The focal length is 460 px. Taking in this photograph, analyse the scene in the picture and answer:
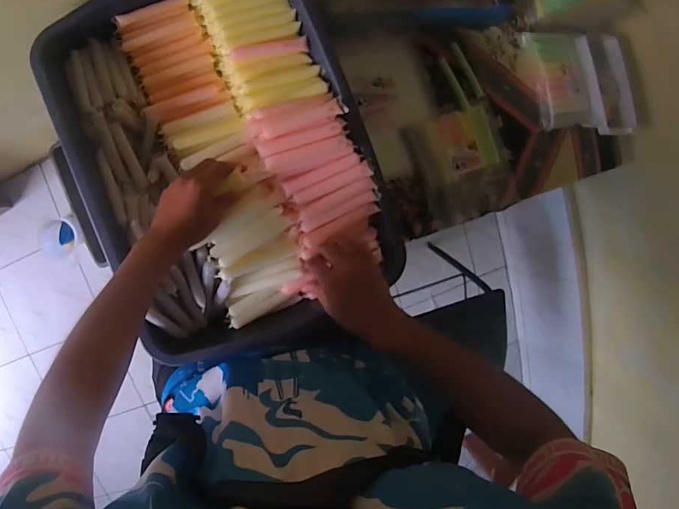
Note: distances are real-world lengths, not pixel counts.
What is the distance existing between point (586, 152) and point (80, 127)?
0.95m

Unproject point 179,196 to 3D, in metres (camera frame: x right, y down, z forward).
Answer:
(-0.180, -0.069, 0.500)

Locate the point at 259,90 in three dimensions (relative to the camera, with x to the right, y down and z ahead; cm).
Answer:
(-9.3, -21.2, 55.9)

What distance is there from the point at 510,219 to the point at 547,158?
0.74 meters

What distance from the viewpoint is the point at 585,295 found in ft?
4.37

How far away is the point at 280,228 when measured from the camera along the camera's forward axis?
1.942 ft

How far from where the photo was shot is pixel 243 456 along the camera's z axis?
33.8 centimetres

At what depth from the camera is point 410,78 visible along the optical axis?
2.384 feet

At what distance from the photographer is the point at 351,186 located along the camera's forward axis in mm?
573

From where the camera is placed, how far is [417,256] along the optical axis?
152.4cm

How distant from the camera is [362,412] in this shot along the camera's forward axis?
1.486 ft

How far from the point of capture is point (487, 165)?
2.576 ft

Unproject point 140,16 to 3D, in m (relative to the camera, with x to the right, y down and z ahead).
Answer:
(-0.246, -0.334, 0.522)

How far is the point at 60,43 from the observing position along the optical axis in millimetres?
465
